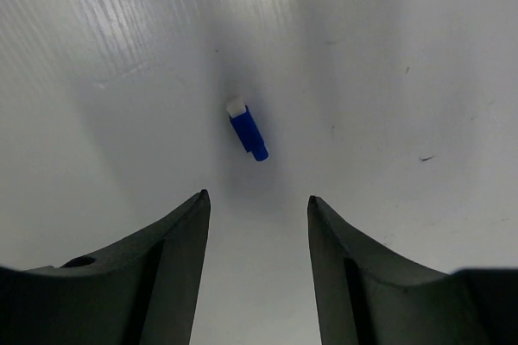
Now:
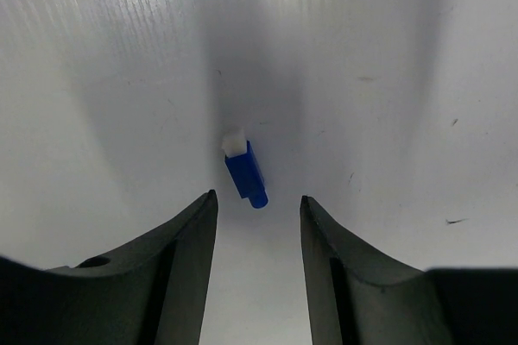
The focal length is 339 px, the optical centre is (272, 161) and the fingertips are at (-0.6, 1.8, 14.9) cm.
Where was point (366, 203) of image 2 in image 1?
[349, 151]
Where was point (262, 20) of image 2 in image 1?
[244, 6]
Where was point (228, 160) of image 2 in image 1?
[232, 120]
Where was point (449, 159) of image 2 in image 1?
[410, 102]
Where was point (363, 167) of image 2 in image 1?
[341, 118]
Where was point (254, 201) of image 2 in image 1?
[256, 154]
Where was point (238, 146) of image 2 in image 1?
[239, 108]
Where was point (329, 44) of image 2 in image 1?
[297, 18]
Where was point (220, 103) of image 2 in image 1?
[220, 76]
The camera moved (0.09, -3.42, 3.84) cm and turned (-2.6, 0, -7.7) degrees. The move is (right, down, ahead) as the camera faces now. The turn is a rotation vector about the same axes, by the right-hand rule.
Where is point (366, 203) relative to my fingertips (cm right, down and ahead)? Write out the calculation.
In image 1: (349, 151)
Lens distortion: small
With the camera's turn undone = (349, 151) rotated by (2.6, 0, 7.7) degrees = (351, 146)
Parallax in y = 146 - 203 = -57 px
Pixels from centre = 146 - 161 = -15 px
Depth = (focal length × move down - pixels from centre × move ahead) / parallax = (339 × (-3.42) - (-15) × 3.84) / (-57) = (-1159.38 - (-57.6)) / (-57) = -1101.78 / (-57) = 19.3 cm
Right of the camera = (x - centre x) × depth / focal length = (366 - 272) × 19.3 / 339 = 5.4 cm
Down from the camera = (y - centre y) × depth / focal length = (203 - 161) × 19.3 / 339 = 2.4 cm
Offset = (right, down, depth) - fingertips = (5.4, 2.4, 19.3) - (-0.6, 1.8, 14.9) = (6.0, 0.6, 4.4) cm
Would the fingertips close on that exact spot? no
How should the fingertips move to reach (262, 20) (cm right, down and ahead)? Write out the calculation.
In image 1: (244, 6)
Lens distortion: small
With the camera's turn undone = (244, 6) rotated by (2.6, 0, 7.7) degrees = (266, -15)
Parallax in y = -15 - 20 = -35 px
Pixels from centre = -15 - 161 = -176 px
Depth = (focal length × move down - pixels from centre × move ahead) / parallax = (339 × (-3.42) - (-176) × 3.84) / (-35) = (-1159.38 - (-675.84)) / (-35) = -483.54 / (-35) = 13.8 cm
Right of the camera = (x - centre x) × depth / focal length = (262 - 272) × 13.8 / 339 = -0.4 cm
Down from the camera = (y - centre y) × depth / focal length = (20 - 161) × 13.8 / 339 = -5.7 cm
Offset = (right, down, depth) - fingertips = (-0.4, -5.7, 13.8) - (-0.6, 1.8, 14.9) = (0.2, -7.5, -1.1) cm
Would the fingertips close on that exact spot? no
